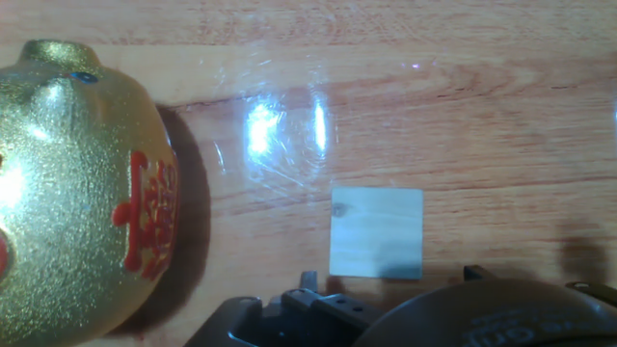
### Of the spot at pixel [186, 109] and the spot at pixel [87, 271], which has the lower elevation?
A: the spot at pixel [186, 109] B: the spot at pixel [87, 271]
A

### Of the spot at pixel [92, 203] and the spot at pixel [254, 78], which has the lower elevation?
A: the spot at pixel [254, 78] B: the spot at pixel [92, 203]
A

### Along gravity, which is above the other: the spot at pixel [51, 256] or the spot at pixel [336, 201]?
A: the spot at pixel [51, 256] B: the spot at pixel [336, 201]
A

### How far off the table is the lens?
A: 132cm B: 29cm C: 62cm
B

